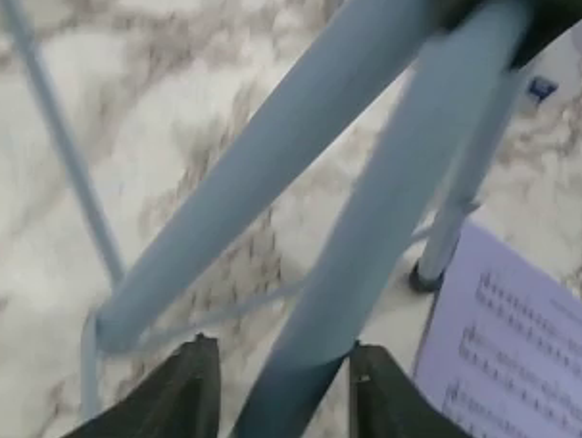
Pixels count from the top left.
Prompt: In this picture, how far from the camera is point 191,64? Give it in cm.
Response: 43.7 cm.

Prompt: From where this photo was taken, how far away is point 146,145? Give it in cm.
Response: 39.4 cm.

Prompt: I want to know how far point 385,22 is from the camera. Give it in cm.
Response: 14.9 cm.

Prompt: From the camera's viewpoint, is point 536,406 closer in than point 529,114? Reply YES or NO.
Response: YES.

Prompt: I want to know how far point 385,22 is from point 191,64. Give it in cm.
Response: 30.2 cm.

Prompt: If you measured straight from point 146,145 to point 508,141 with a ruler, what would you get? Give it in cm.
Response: 28.8 cm.

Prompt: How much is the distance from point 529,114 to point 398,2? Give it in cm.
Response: 47.7 cm.

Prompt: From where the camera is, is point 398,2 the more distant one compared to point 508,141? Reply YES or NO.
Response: NO.

